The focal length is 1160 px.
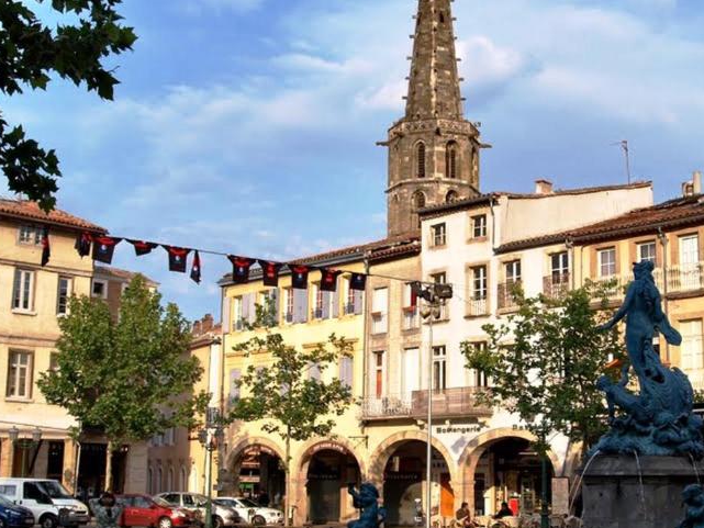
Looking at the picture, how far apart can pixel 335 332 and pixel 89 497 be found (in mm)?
12602

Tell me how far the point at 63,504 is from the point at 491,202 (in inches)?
765

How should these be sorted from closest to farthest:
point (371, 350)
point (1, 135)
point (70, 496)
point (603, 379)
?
point (1, 135) → point (603, 379) → point (70, 496) → point (371, 350)

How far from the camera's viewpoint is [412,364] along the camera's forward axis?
4754cm

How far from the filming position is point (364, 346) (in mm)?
49616

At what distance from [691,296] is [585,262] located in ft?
15.1

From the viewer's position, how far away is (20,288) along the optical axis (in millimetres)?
49309

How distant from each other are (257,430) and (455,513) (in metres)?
12.8

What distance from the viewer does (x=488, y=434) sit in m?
43.6

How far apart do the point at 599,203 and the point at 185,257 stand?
2151 centimetres

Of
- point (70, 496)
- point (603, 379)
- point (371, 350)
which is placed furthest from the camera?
point (371, 350)

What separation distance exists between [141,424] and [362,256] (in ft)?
39.3

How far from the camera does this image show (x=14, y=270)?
4917cm

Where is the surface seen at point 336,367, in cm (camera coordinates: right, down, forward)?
(-67, 454, 5084)

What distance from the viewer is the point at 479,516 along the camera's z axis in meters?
43.5

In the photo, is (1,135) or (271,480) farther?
(271,480)

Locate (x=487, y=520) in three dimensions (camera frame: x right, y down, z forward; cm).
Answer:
(450, 856, 3818)

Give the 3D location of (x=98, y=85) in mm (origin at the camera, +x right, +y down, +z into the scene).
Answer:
(-1944, -1375, 9044)

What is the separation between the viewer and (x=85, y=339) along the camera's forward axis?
45489 mm

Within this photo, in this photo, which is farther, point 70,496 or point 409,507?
point 409,507

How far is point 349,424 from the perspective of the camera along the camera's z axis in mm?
49702

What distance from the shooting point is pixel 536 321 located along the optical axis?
118ft

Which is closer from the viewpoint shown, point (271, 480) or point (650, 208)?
point (650, 208)
